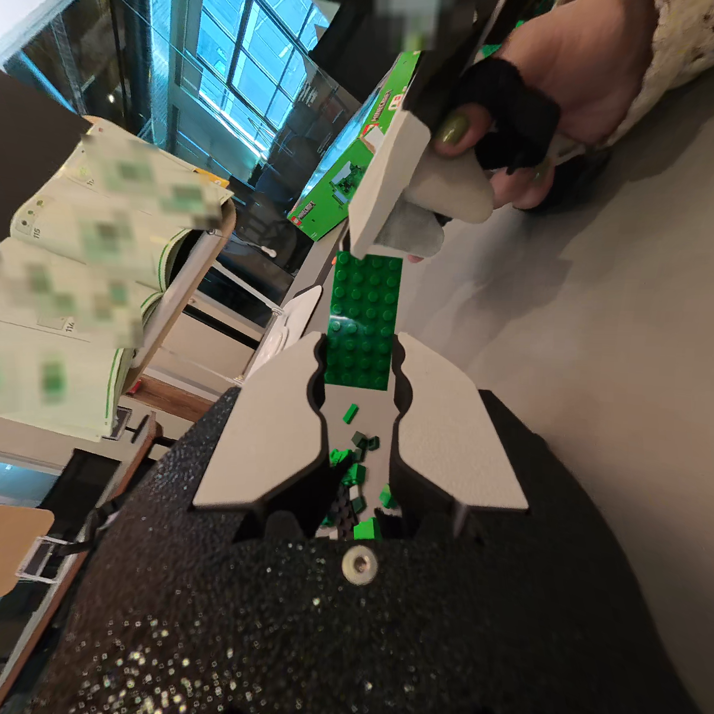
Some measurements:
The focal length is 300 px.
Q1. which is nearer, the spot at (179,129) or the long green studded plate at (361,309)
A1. long green studded plate at (361,309)

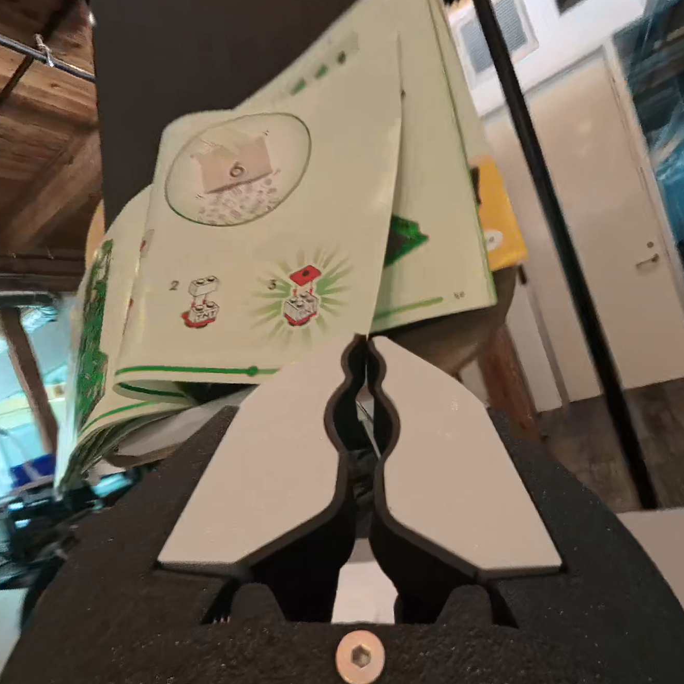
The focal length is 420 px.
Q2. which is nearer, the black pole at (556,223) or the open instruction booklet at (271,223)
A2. open instruction booklet

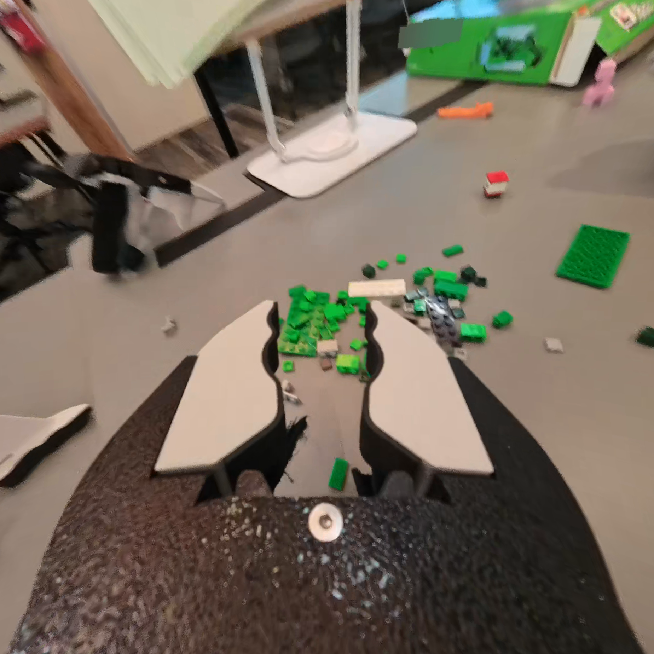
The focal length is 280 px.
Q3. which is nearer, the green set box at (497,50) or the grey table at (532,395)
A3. grey table

